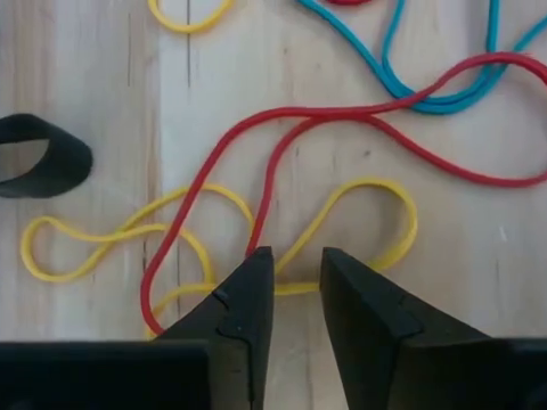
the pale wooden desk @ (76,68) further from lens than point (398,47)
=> Yes.
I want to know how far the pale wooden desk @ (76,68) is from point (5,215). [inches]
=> 2.4
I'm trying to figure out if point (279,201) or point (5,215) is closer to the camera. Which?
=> point (279,201)
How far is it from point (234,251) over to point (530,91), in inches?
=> 3.7
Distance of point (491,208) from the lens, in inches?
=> 3.9
